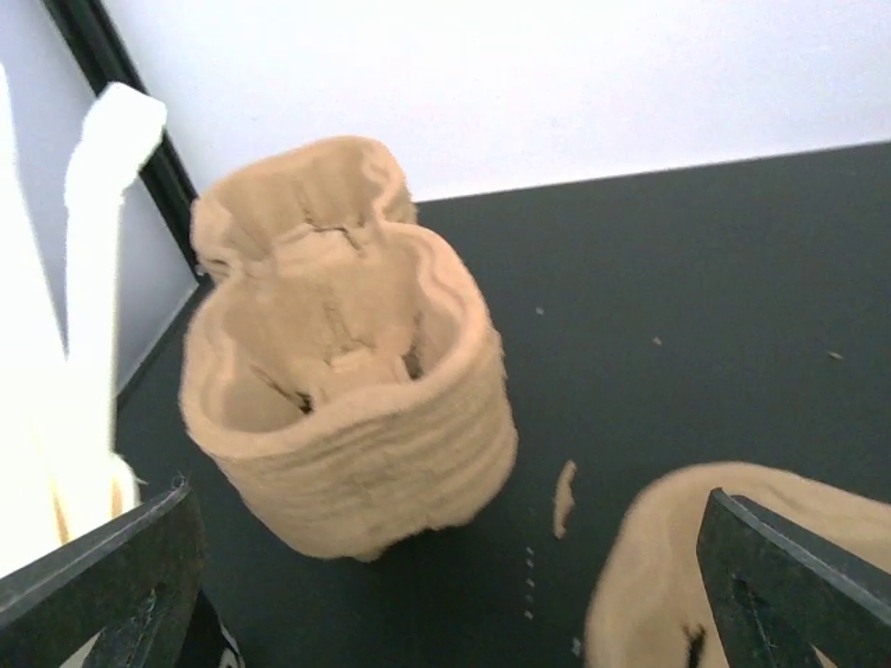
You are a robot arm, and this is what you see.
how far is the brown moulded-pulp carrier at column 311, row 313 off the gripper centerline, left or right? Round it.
Left by 6 centimeters
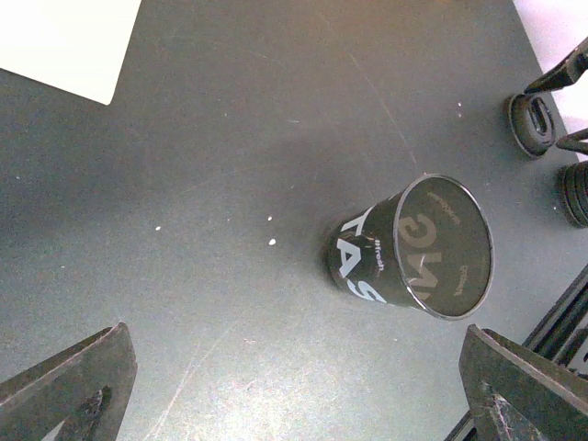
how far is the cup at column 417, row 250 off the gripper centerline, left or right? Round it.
Right by 9 centimeters
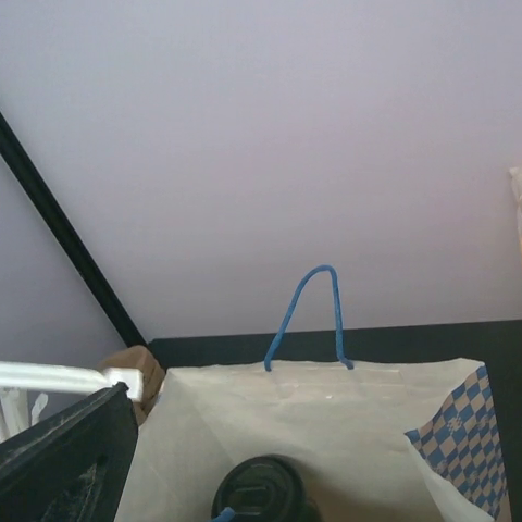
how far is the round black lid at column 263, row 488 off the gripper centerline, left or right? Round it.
Left by 6 centimeters
